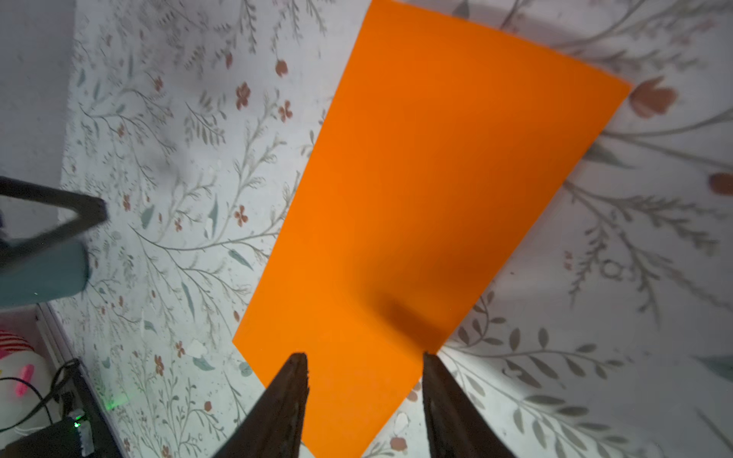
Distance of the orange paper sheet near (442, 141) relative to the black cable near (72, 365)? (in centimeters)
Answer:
Roughly 54.4 centimeters in a straight line.
